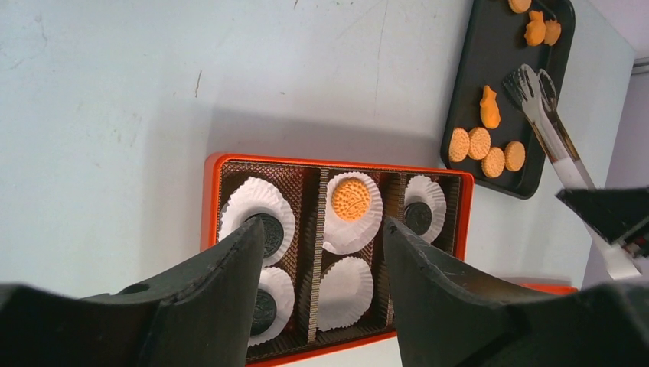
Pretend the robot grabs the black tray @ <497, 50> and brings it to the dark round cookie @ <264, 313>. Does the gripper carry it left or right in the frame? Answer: left
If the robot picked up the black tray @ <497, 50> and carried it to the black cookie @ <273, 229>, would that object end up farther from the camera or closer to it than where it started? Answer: closer
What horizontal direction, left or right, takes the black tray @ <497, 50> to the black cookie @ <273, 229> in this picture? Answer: left
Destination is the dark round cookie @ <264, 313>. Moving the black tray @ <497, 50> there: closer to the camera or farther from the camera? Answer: closer
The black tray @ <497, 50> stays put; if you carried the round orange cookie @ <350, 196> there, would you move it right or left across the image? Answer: right
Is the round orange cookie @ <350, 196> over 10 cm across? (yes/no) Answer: no
